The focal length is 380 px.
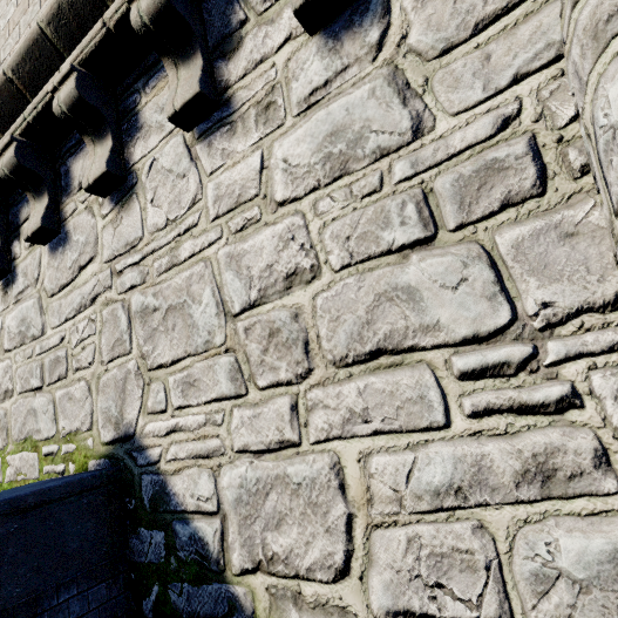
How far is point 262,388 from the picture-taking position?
2032 millimetres

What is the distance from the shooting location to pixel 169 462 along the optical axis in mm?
2386

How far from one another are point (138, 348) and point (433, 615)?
7.41ft

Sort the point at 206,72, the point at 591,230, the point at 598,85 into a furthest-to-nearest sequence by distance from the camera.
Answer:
1. the point at 206,72
2. the point at 591,230
3. the point at 598,85

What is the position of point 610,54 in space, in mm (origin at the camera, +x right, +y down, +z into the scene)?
(896, -754, 1097)

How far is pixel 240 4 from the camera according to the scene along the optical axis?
236 cm

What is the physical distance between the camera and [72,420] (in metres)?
3.05

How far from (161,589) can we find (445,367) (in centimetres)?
225

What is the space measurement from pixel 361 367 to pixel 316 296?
0.43 meters

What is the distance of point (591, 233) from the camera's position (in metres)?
1.29

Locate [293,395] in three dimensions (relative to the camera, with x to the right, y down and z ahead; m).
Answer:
(-0.07, 0.45, 1.92)

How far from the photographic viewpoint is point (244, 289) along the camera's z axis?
2159mm

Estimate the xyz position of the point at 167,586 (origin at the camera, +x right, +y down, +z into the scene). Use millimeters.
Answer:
(-867, 1707, 2308)

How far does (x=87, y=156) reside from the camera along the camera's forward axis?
3.25m

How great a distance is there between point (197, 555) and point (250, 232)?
1.90 m

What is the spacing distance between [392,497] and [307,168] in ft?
5.39

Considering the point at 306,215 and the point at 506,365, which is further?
the point at 306,215

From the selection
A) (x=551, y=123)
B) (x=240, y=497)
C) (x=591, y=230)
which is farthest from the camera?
(x=240, y=497)

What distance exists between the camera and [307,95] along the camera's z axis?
6.63 ft

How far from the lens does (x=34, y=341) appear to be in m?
3.50

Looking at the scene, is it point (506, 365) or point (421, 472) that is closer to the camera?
point (506, 365)

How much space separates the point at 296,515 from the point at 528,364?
4.25 feet

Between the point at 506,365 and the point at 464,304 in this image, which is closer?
the point at 506,365
